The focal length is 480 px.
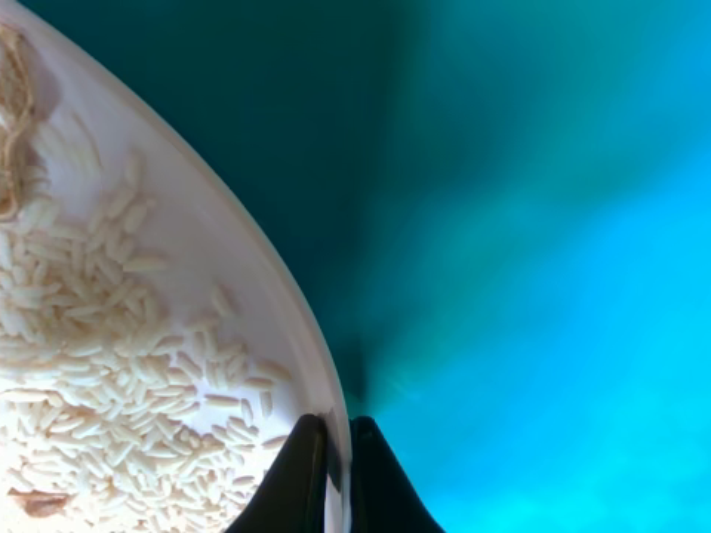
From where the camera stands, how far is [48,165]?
0.232 feet

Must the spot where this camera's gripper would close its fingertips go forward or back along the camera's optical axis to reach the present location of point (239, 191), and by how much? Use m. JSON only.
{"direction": "back", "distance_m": 0.018}

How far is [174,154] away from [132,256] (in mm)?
18

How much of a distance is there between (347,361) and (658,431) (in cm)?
7.1

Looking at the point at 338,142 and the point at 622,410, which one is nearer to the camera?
the point at 338,142

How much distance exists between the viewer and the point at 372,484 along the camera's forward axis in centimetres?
6.6

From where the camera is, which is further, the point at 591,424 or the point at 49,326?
the point at 591,424

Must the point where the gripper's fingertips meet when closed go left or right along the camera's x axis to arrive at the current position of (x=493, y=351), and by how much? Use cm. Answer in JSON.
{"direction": "right", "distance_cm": 3.1}

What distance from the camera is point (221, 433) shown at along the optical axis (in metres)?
0.092

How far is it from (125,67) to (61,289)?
0.124 ft

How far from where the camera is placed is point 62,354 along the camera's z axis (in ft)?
0.272

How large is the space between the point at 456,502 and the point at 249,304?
75mm

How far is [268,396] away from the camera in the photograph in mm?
89

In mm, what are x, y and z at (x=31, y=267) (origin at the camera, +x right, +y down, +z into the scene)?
(-53, 0, 76)

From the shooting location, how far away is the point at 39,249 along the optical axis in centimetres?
7.5

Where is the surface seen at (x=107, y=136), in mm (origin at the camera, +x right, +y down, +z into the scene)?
(-37, -19, 70)

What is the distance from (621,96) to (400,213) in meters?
0.037

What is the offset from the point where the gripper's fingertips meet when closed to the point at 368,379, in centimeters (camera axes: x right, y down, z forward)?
(0.7, -1.1, 0.3)

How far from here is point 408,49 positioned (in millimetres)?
69

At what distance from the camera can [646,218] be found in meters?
0.081

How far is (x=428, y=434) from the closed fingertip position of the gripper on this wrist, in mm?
23

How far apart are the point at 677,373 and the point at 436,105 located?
7.5cm

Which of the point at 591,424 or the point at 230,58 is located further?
the point at 591,424

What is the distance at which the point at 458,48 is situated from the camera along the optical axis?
6.8 cm

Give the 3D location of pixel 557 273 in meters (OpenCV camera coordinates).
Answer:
(0.036, 0.001, 0.086)
